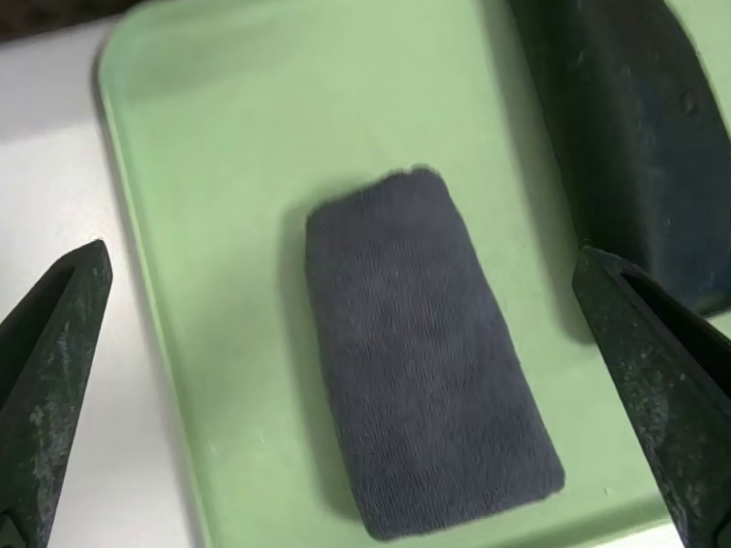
Prompt: Does the grey cloth near x=442, y=435 measure under 3.5 cm across? Return a boolean.
Response: False

Prompt: When the grey cloth near x=442, y=435 is moved to the green tray near x=291, y=83, does it go right or left in the photo?
Response: Left.

Prompt: On screen, must the green tray near x=291, y=83 move down or up to reach the grey cloth near x=442, y=435?
Response: Down.

